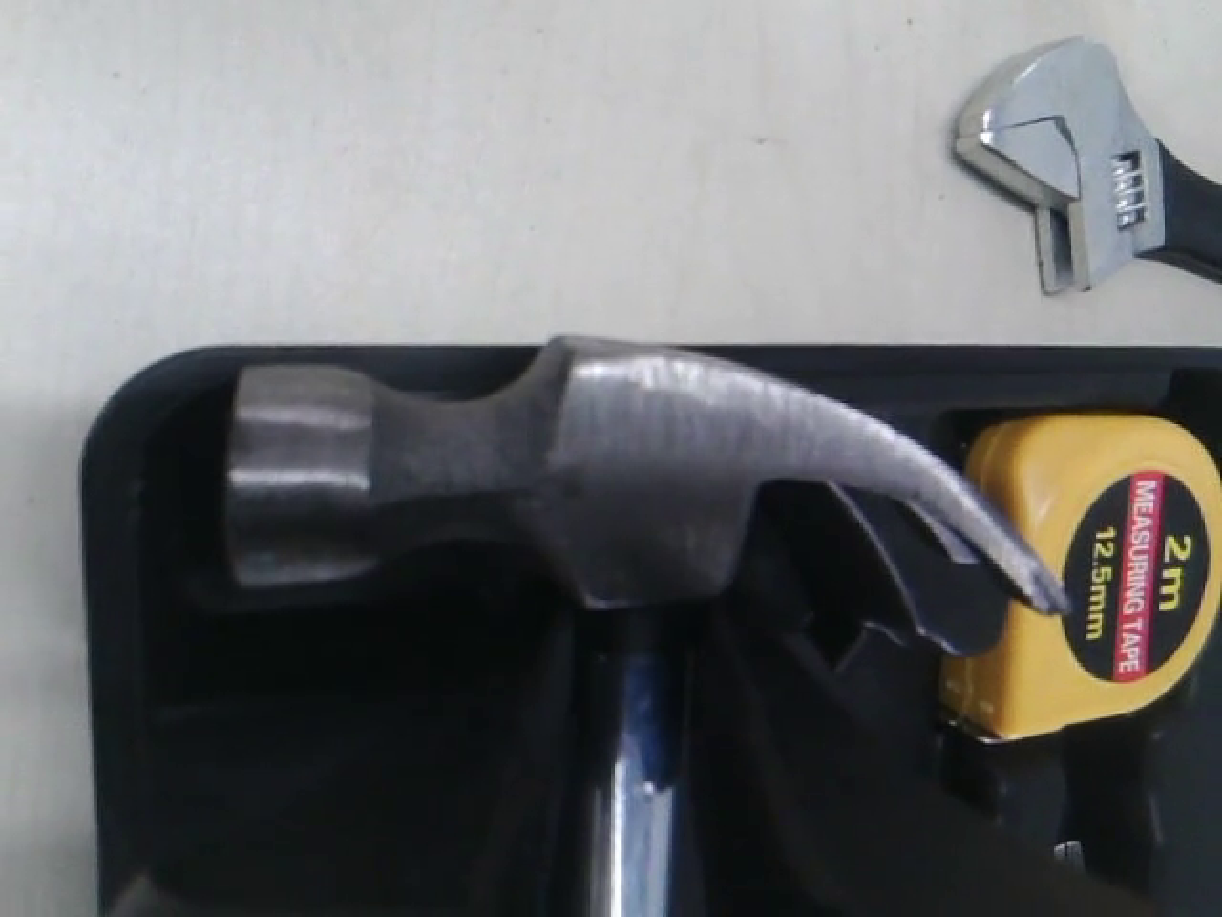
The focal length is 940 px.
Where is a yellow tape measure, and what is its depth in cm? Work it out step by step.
Pixel: (1114, 497)
Edges: (1070, 722), (1107, 417)
Size in pixels = sqrt((1107 - 1070)^2 + (722 - 417)^2) = 307 px
Physical size: about 5.4 cm
Distance from the camera = focal length * physical size / size in pixels = 940 * 5.4 / 307 = 16.5 cm
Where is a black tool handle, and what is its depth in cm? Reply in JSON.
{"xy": [1190, 195], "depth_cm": 22.4}
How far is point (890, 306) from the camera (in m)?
0.19
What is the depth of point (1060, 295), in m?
0.21
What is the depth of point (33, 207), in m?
0.12
